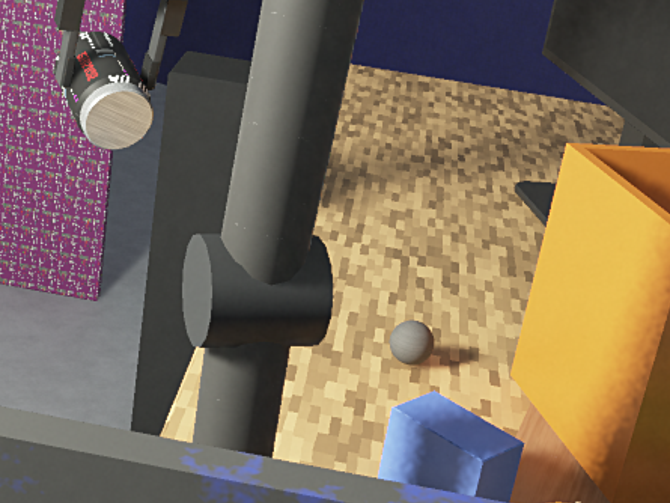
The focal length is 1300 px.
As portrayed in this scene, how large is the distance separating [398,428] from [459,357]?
0.839ft

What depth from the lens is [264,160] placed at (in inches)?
28.90

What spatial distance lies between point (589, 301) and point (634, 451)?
0.416ft

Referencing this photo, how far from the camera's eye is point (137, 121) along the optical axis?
1.237 m

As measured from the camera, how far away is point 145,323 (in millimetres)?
2505

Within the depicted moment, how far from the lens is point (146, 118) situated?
1.239 meters

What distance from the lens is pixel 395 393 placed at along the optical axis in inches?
43.66

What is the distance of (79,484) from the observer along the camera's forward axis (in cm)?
46.4

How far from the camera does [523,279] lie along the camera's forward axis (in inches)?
54.65

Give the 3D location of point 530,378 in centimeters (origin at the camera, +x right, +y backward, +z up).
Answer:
(16.9, -113.6, -11.0)

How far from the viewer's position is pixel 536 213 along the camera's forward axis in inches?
61.82

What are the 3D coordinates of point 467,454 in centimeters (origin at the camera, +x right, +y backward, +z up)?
(9.2, -90.6, -14.1)
